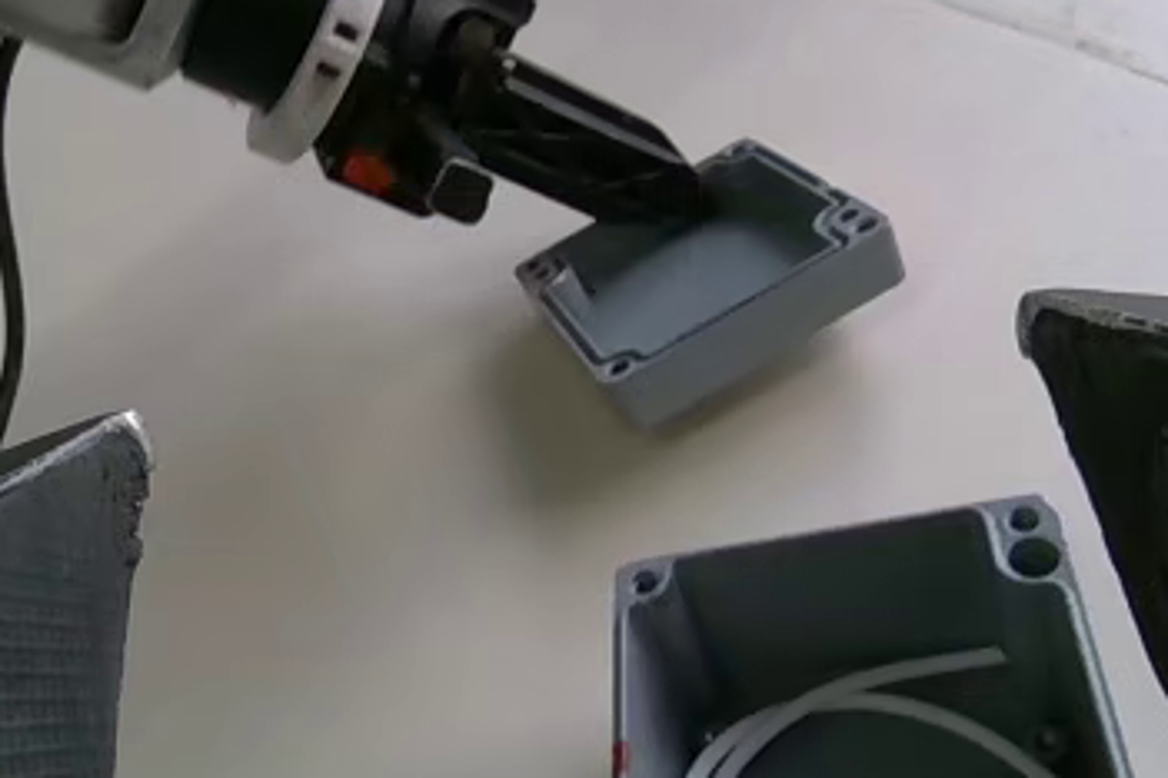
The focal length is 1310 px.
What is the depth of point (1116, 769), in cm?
18.3
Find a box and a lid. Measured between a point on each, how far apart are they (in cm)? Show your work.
Box: pixel (893, 743), depth ≈ 21.0 cm
Lid: pixel (723, 274), depth ≈ 31.4 cm
Offset across the image ≈ 8.1 cm
Depth offset = 31.4 - 21.0 = 10.4 cm
Distance = sqrt(offset across the image^2 + depth offset^2) = sqrt(8.1^2 + 10.4^2) = 13.2 cm
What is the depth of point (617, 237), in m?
0.340
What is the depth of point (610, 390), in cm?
29.7
